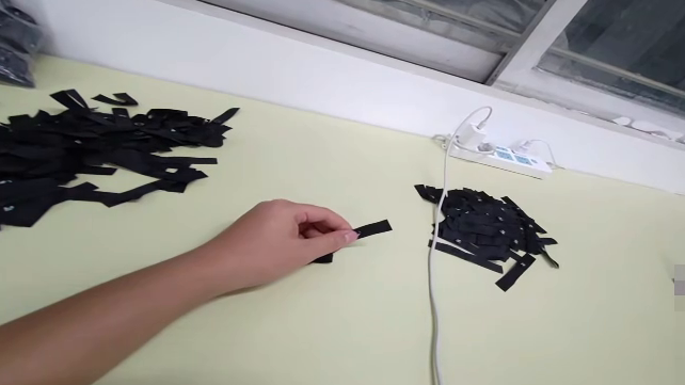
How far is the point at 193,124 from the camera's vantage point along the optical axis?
0.480 m

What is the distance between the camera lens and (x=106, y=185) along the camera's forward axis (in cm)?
37.2

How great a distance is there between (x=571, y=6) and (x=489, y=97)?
232 mm

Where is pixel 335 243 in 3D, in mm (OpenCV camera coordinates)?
(-2, 59, 313)

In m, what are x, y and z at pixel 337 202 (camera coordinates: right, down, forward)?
(-0.001, 0.016, 0.434)

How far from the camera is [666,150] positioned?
72.8 cm

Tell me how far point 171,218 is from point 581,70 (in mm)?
1067

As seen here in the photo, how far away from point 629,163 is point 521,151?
0.360 meters

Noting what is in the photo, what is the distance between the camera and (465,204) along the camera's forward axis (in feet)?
1.494

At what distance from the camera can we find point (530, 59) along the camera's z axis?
1.859 feet

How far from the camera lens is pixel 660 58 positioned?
1.072 m

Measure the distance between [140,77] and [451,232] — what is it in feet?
1.828

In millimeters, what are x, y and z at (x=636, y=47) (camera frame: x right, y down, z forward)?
(1201, -781, 1143)

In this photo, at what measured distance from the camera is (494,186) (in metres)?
0.548

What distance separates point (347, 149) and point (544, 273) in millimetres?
355

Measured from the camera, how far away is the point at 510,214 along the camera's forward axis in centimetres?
46.1

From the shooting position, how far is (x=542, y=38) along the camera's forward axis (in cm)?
52.6

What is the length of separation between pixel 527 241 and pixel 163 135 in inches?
19.55
